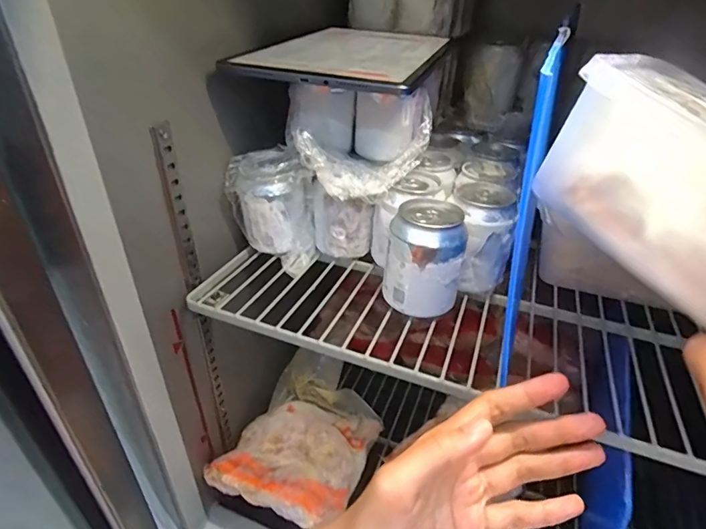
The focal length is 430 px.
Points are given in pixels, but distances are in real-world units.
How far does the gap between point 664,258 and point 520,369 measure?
1.298 ft

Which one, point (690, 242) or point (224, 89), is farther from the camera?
point (224, 89)

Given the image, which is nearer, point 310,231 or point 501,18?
point 310,231

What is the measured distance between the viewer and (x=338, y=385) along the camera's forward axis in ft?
1.891

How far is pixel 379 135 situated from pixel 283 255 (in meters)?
0.157

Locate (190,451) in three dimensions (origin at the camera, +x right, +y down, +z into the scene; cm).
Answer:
(-19.1, 22.1, 50.5)

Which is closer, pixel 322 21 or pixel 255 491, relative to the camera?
pixel 255 491

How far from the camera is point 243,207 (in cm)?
42.0

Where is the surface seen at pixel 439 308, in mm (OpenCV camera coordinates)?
(74, 38, 369)

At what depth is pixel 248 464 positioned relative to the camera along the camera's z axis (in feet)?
1.646

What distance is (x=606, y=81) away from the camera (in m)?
0.201

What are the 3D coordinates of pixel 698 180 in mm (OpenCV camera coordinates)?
(152, -37, 189)

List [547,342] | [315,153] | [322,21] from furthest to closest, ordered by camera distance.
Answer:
1. [547,342]
2. [322,21]
3. [315,153]

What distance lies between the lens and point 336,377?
0.586 meters

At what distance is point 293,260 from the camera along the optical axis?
451mm

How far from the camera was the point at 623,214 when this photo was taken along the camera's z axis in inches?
8.30

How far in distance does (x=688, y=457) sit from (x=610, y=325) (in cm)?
13.1

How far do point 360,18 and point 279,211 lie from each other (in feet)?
0.985

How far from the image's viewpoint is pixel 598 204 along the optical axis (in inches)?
8.56

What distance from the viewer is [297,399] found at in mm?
591

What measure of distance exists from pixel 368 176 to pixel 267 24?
226mm

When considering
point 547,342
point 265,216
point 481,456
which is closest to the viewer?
point 481,456

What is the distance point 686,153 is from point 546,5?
1.850 ft
